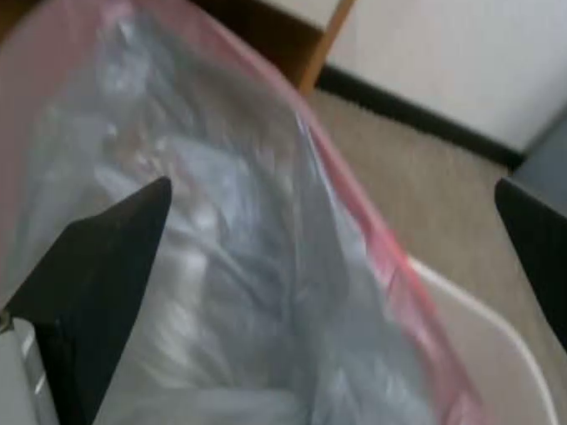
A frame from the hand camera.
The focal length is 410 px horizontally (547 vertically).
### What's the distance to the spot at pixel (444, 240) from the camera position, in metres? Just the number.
0.813

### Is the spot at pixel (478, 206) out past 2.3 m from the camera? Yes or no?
No

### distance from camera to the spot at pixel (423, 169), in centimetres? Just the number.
88.4

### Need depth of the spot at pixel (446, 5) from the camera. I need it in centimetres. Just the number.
74.2

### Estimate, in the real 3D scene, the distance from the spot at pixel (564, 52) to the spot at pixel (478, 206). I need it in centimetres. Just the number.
31.0

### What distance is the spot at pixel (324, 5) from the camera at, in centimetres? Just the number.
34.0

